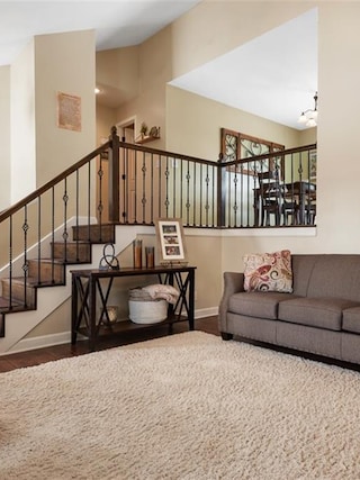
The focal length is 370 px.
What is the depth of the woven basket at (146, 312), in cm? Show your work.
Edges: (128, 312), (167, 312)
Actual size ≈ 41.5 cm
Size in pixels = 167 − 128 = 39 px
Depth = focal length × actual size ÷ size in pixels = 370 × 41.5 ÷ 39 = 393.7 cm
